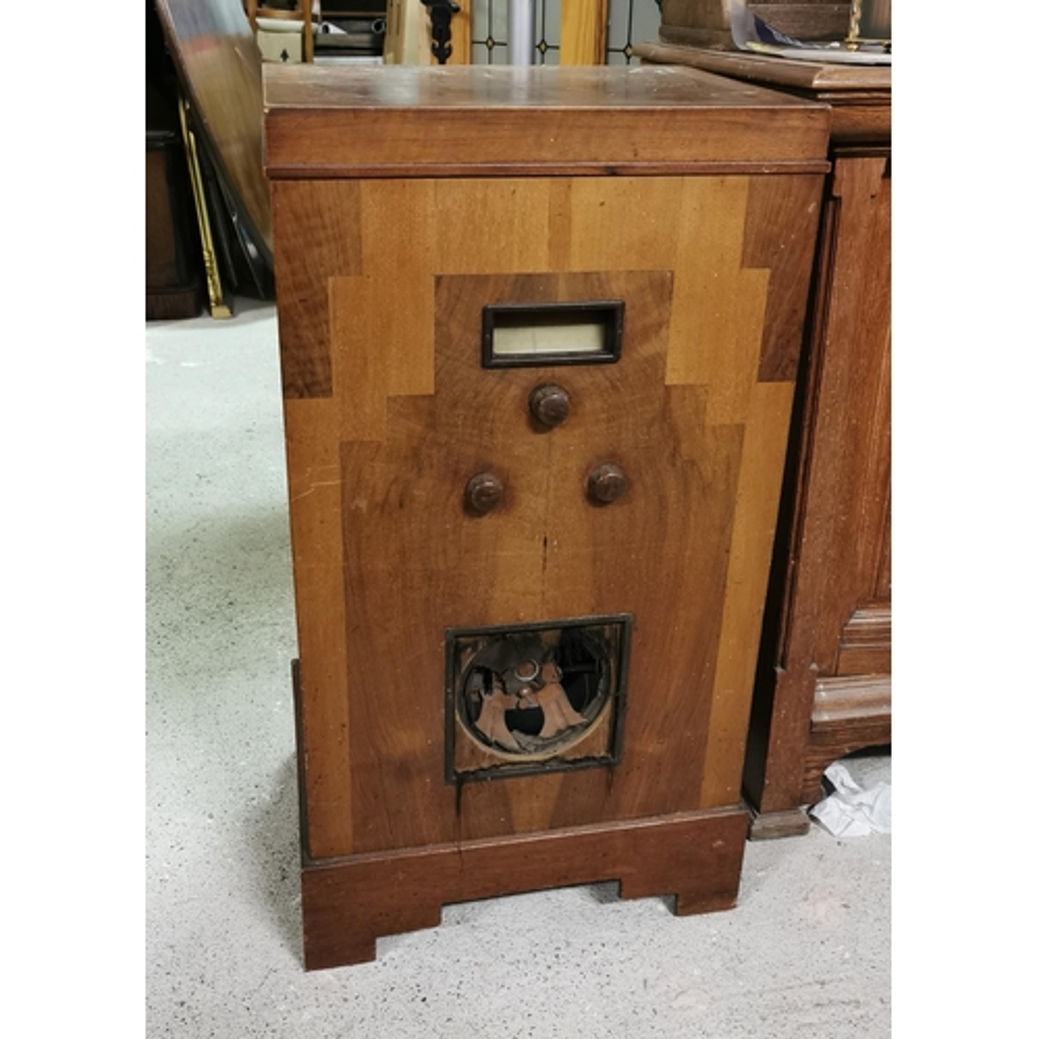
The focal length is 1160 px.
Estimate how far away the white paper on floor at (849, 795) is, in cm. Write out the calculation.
Opposite edges: (850, 759), (850, 839)
True span ~ 11.5 cm
Apparent span = 839 - 759 = 80 px
Distance = focal length * true span / apparent span = 1160 * 11.5 / 80 = 166.8 cm
